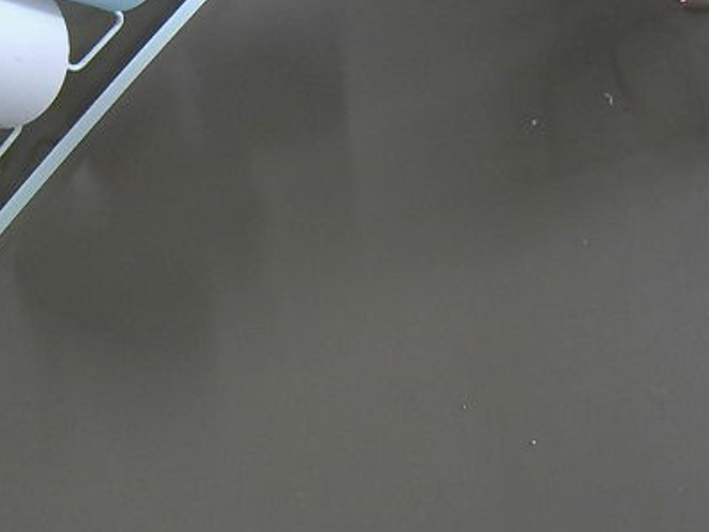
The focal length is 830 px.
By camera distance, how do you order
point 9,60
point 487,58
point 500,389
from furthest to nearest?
point 487,58
point 500,389
point 9,60

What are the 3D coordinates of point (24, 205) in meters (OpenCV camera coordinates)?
(-0.191, -0.036, 0.505)

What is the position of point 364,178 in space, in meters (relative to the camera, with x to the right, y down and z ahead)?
(0.006, -0.051, 0.482)

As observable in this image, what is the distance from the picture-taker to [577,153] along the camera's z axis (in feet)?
1.54

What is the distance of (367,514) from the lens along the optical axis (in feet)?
1.49

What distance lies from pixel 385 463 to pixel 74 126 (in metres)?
0.27

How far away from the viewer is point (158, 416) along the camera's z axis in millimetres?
476

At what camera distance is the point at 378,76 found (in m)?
0.49

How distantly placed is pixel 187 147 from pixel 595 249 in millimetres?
244

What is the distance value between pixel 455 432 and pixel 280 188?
0.17m

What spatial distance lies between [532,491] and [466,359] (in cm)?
7.9

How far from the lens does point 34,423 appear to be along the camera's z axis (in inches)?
19.08

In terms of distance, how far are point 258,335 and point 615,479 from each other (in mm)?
211

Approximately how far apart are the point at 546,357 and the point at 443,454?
0.08 m

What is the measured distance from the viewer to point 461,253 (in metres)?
0.47

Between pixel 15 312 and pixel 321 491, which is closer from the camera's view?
pixel 321 491

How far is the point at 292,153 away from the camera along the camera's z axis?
1.607 ft

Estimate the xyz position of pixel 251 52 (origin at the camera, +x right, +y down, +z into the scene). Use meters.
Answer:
(-0.061, -0.127, 0.502)

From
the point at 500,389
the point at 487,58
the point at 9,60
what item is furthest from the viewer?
the point at 487,58

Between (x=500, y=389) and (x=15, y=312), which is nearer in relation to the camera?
(x=500, y=389)

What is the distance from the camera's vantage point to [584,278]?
45.8 centimetres

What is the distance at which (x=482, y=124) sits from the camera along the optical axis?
0.48 m
